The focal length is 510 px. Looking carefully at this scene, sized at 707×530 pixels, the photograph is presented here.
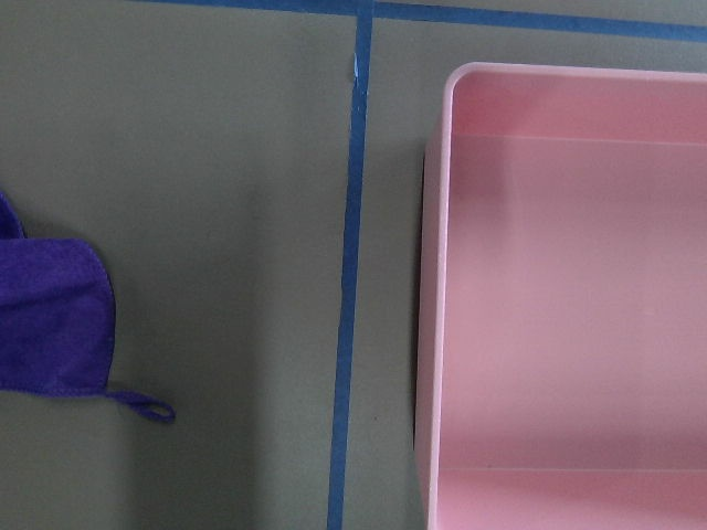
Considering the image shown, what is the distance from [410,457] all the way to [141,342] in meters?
0.190

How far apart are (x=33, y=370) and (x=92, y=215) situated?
0.340 ft

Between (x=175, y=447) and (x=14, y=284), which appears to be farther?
(x=175, y=447)

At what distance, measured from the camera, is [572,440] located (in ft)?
1.099

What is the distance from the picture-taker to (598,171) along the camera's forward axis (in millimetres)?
329

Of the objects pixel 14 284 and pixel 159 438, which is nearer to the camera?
pixel 14 284

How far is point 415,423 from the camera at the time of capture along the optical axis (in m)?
0.326

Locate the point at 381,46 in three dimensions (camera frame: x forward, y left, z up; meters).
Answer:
(0.325, -0.017, 0.138)

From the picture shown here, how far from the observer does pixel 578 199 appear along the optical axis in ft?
1.080

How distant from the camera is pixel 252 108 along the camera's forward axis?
0.324m

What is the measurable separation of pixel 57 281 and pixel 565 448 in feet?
1.092

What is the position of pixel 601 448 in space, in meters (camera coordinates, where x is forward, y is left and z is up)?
(0.336, -0.162, -0.122)

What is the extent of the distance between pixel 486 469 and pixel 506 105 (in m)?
0.228

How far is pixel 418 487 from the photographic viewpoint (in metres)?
0.335

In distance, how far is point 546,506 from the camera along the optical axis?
305mm

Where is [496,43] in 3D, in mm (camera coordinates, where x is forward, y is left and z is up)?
(327, -91, 141)

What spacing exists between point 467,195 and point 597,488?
0.663ft

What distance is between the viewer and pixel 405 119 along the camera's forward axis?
12.89 inches

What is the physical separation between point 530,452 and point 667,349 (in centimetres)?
11.3

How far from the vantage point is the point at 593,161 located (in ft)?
1.078
